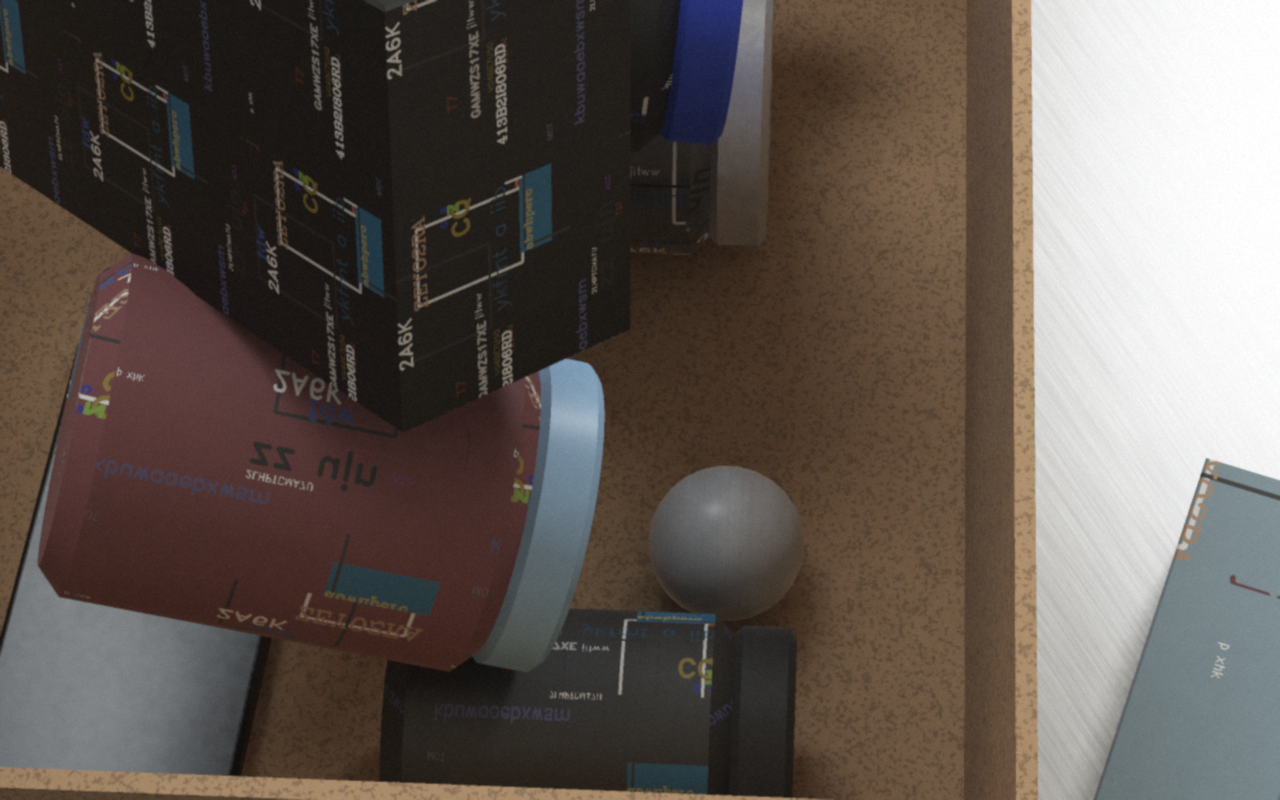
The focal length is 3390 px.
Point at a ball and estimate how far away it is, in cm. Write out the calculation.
Position in the image: (726, 543)
Edges: (651, 523), (801, 561)
Size in pixels = sqrt((801 - 651)^2 + (561 - 523)^2) = 155 px
Actual size: about 3.9 cm
Depth = focal length * actual size / size in pixels = 3390 * 3.9 / 155 = 85.3 cm
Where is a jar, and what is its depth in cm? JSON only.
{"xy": [312, 492], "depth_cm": 74.0}
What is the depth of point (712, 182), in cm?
88.8
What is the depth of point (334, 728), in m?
0.87
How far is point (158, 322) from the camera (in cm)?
74.1
